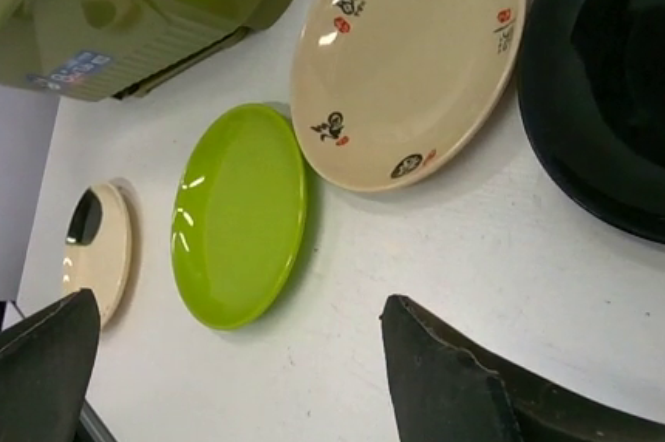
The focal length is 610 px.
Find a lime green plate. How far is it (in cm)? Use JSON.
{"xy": [238, 221], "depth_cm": 41.7}
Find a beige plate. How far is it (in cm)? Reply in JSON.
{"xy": [413, 25], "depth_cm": 31.7}
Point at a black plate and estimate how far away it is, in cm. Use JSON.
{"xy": [641, 64], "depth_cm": 22.0}
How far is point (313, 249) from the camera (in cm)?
36.2
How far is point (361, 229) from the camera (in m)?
0.333
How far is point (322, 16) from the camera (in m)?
0.362
